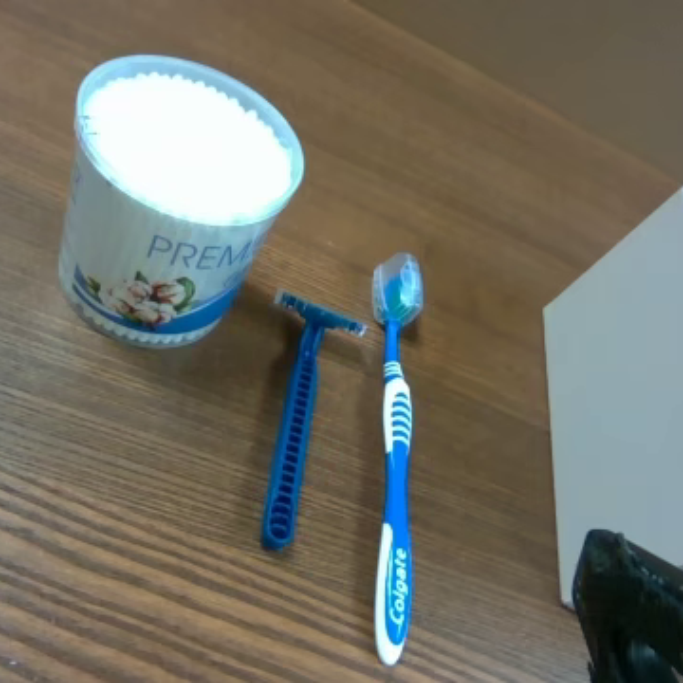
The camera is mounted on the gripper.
Input: How far are the tips of the gripper jaws from the jar, in mm? A rough figure will do. Number only.
Output: 134
